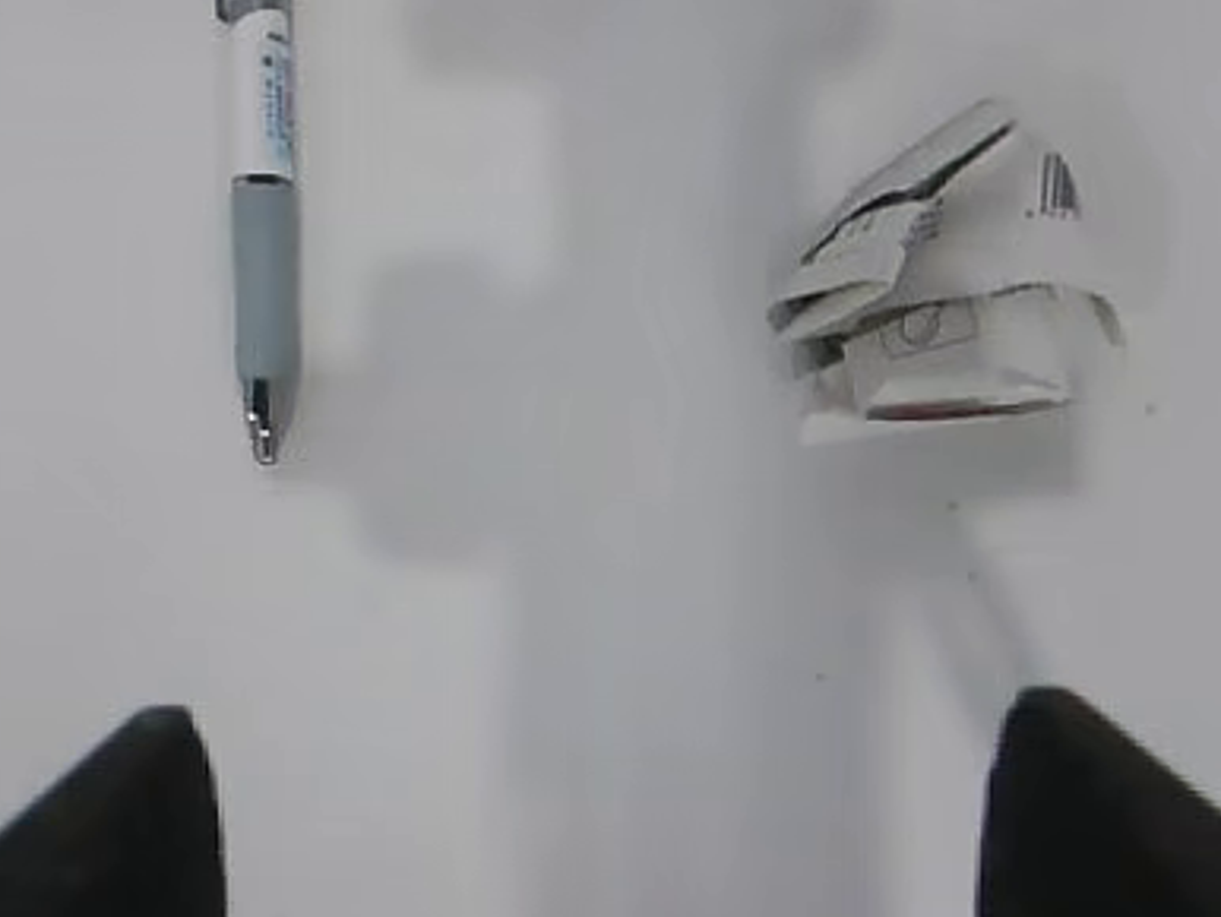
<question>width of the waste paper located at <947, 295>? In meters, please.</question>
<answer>I'd put it at 0.055 m.</answer>
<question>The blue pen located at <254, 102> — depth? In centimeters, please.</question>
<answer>29.1 cm or so.</answer>
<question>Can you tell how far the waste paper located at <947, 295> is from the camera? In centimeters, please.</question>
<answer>Depth: 27.3 cm.</answer>
